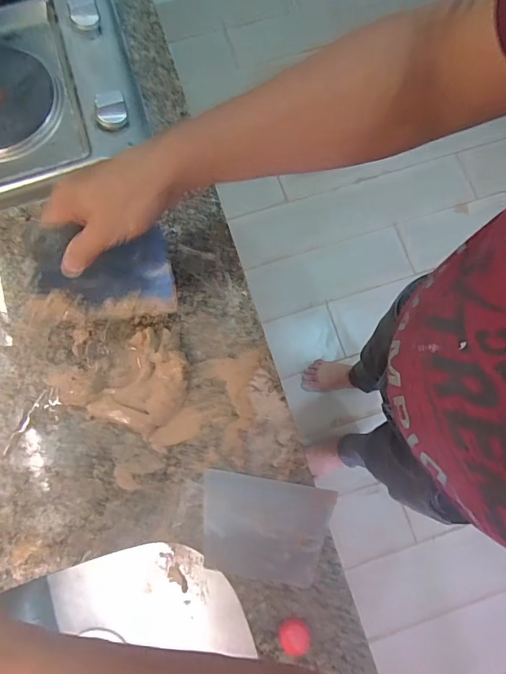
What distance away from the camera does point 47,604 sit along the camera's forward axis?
628 mm

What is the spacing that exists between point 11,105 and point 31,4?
0.151 metres

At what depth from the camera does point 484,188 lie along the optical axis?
1506mm

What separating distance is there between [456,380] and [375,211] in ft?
4.281

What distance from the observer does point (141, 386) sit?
0.460 m

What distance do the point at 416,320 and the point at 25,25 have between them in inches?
25.39

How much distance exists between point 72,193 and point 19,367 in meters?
0.234

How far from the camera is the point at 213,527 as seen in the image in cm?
44.2

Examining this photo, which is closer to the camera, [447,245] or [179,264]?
[179,264]

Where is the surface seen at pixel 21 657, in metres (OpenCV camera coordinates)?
(-0.147, 0.204, 0.264)

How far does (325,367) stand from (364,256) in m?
0.474

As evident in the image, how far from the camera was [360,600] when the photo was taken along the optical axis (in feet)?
4.088

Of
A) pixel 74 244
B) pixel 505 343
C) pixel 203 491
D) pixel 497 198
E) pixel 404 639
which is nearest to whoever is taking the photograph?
pixel 505 343

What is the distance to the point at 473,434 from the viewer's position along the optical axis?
12.05 inches

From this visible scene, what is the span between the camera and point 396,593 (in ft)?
4.127

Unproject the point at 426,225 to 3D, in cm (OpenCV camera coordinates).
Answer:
(65.7, -42.0, 156.9)

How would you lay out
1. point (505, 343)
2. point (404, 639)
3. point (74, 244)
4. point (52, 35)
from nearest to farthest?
point (505, 343) → point (74, 244) → point (52, 35) → point (404, 639)

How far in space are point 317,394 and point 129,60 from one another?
1062mm

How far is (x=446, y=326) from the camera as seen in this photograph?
0.309 metres

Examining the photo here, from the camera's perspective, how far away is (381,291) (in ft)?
4.796

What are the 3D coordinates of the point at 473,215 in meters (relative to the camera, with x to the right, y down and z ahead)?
(0.836, -0.462, 1.576)

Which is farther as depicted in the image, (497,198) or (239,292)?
(497,198)

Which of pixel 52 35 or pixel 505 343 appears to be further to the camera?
pixel 52 35
